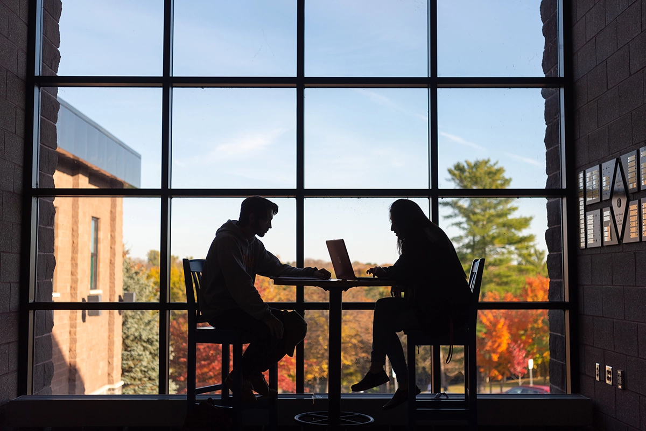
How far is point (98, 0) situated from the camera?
4.29 meters

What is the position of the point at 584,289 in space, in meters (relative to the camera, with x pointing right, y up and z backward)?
(1.75, -0.50, -3.95)

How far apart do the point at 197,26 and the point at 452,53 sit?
1842mm

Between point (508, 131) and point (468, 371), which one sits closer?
point (468, 371)

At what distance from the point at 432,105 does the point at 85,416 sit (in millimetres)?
3105

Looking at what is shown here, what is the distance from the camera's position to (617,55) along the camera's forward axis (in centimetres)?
350

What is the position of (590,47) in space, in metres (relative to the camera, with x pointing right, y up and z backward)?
(1.76, 1.10, -3.88)

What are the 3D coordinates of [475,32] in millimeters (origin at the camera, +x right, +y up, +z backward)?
(1098, 1315, -4246)

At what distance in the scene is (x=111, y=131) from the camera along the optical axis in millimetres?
4141

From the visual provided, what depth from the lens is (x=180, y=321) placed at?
161 inches

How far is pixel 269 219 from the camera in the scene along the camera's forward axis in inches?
129

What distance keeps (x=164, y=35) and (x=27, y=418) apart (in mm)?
2714

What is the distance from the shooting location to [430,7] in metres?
4.26

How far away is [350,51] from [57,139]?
2.16m

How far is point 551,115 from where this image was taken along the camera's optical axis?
13.9 ft

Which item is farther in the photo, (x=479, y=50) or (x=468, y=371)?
(x=479, y=50)

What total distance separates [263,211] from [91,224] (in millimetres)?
1576

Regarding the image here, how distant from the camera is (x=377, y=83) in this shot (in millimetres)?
4195

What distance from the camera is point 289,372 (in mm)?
4047

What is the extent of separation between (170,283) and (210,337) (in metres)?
1.13
